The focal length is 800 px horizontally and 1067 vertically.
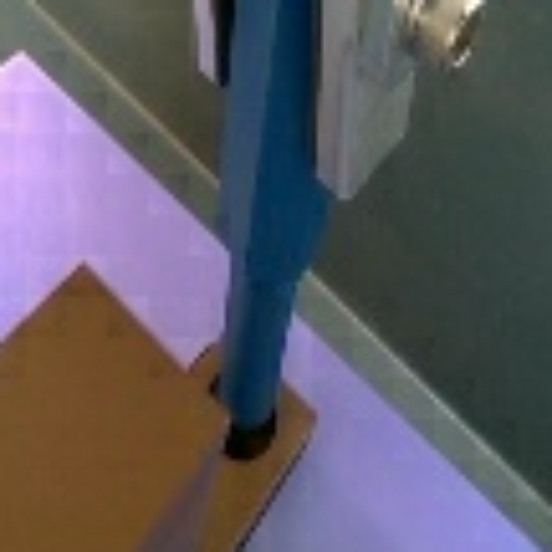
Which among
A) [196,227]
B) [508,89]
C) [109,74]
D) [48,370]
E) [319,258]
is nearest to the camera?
[48,370]

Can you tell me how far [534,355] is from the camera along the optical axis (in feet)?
0.914

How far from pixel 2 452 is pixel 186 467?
0.96 inches

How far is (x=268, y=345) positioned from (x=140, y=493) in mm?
76

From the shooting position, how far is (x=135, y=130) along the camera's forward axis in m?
0.325

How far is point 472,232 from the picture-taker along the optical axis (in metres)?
0.279

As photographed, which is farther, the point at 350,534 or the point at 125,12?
the point at 125,12

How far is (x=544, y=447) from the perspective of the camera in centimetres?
28.5

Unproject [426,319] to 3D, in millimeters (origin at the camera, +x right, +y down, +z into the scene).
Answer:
(55, 12, 295)

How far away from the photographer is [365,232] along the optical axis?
299 millimetres

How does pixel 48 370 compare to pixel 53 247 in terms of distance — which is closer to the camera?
pixel 48 370

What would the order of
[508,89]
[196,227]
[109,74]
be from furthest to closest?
[109,74], [508,89], [196,227]

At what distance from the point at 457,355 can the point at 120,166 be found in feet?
0.435

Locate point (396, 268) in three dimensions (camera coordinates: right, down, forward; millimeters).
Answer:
(44, -2, 296)

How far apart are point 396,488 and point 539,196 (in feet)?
0.320

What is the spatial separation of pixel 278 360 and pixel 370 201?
11.6cm

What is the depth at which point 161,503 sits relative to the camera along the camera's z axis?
4.19 inches

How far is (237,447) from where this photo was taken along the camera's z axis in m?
0.193

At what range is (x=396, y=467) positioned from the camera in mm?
216

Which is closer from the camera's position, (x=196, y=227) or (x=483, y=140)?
(x=196, y=227)

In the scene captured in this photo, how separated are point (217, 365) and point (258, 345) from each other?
0.030m

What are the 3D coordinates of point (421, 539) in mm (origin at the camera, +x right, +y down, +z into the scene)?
(37, 51, 207)

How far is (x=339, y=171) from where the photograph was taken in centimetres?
13.6
